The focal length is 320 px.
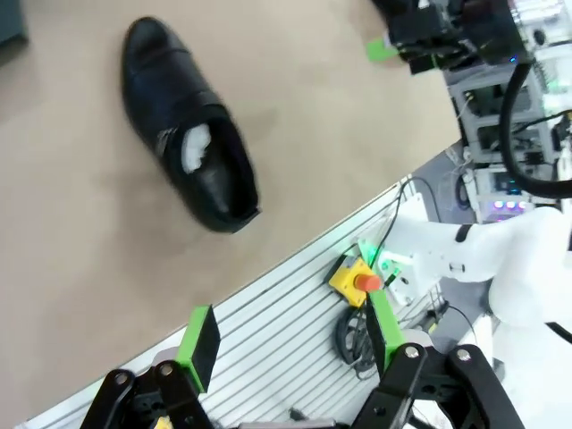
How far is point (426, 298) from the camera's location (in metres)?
0.817

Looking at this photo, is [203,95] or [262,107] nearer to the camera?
[203,95]

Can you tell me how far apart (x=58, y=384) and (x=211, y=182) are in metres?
0.319

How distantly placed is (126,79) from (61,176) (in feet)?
0.427

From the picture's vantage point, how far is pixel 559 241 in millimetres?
404

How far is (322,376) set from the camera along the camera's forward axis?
66.9 cm

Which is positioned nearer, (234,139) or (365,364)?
(234,139)

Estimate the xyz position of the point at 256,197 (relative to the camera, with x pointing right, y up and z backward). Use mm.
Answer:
(-31, 23, -329)

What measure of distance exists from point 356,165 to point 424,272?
0.295 m

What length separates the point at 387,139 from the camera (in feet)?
1.757

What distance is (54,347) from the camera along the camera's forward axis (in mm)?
294

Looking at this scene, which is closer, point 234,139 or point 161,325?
point 234,139

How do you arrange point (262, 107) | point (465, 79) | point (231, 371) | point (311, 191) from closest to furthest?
1. point (262, 107)
2. point (311, 191)
3. point (231, 371)
4. point (465, 79)

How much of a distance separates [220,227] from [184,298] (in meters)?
0.113

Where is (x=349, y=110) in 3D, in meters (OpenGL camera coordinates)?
(0.099, 0.174, -0.489)

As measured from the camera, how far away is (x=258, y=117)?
41.3 centimetres

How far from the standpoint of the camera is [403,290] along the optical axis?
710 millimetres

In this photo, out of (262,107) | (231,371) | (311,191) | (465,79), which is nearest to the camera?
(262,107)

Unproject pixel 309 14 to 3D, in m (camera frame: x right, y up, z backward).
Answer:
(0.035, 0.324, -0.441)

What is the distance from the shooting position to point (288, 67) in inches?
16.91

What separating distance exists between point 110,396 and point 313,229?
39.9cm

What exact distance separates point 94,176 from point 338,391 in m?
0.682

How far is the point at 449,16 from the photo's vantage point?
23.2 cm
